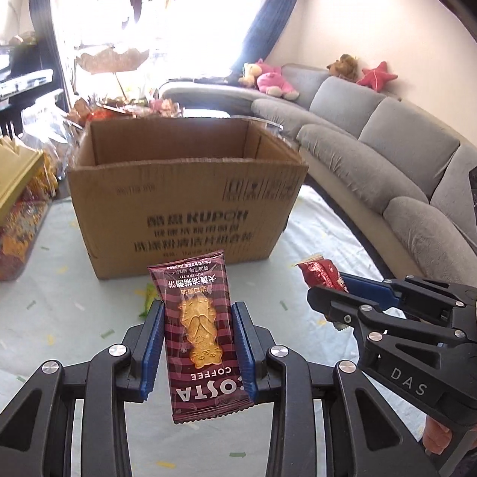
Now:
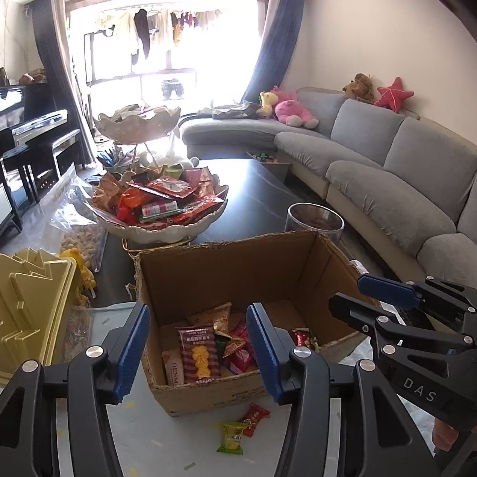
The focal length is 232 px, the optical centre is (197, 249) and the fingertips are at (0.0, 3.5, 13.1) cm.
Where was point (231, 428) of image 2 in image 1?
[155, 292]
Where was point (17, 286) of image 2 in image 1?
out of view
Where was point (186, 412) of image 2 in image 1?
[110, 264]
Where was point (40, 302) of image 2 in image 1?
[6, 167]
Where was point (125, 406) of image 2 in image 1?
[57, 270]
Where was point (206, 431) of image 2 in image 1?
[131, 298]
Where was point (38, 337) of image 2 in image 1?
out of view
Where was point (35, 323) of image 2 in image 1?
out of view
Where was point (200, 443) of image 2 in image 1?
[123, 308]
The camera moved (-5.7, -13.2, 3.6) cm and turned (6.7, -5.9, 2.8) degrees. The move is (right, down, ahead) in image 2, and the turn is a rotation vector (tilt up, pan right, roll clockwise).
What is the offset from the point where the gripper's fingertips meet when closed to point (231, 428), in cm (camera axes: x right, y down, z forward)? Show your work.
In image 1: (155, 292)
Lens distortion: too large to triangulate
Estimated depth ≈ 20.6 cm
Right of the camera ≈ 3.9 cm
Down from the camera ≈ 20.6 cm
Offset = (right, down, depth) - fingertips = (3.9, 20.6, 20.6) - (0.0, 3.5, 13.1) = (3.9, 17.1, 7.5) cm
Would the fingertips close on that exact spot? no
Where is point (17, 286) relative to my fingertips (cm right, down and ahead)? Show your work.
In image 1: out of view, so can't triangulate
Estimated depth ≈ 19.1 cm
Right of the camera ≈ -19.4 cm
Down from the camera ≈ 4.1 cm
Offset = (right, down, depth) - fingertips = (-19.4, 4.1, 19.1) - (0.0, 3.5, 13.1) = (-19.4, 0.6, 6.0) cm
Would the fingertips close on that exact spot? no
